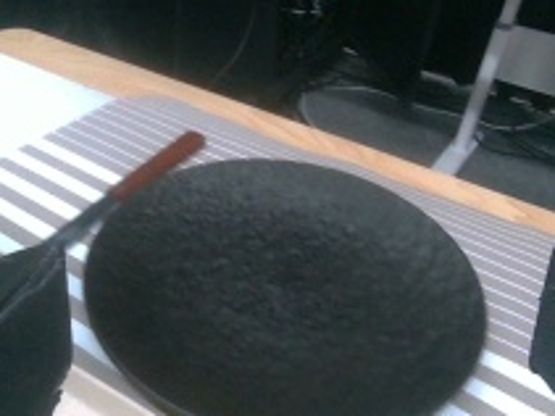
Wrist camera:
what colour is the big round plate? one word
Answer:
Black
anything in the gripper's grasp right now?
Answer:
No, the jaws look wide open and nothing appears to be held.
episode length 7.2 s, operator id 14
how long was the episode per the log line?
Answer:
The episode was 7.2 s long.
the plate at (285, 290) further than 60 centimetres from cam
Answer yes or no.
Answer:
no
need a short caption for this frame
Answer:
A round textured plate and a utensil on a striped placemat.
